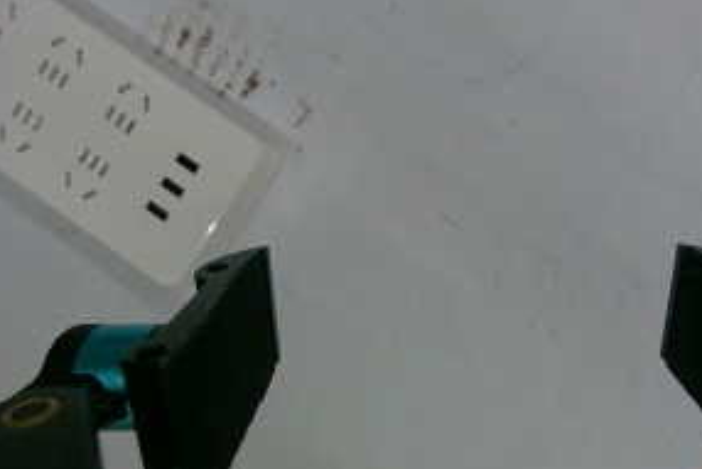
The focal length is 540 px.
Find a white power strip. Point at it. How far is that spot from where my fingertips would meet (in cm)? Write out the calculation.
Where the fingertips would meet: at (456, 281), depth: about 11.2 cm
White power strip: at (67, 116), depth: about 26.2 cm
Ahead = object depth - fingertip depth = 26.2 - 11.2 = 15.0 cm
Right of the fingertips: about -18.0 cm
Down from the fingertips: about -7.2 cm
Straight-line distance = sqrt(ahead^2 + right^2 + down^2) = sqrt(15.0^2 + (-18.0)^2 + (-7.2)^2) = 24.5 cm
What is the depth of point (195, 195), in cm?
25.8
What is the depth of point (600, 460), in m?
0.28
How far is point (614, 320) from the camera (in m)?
0.27
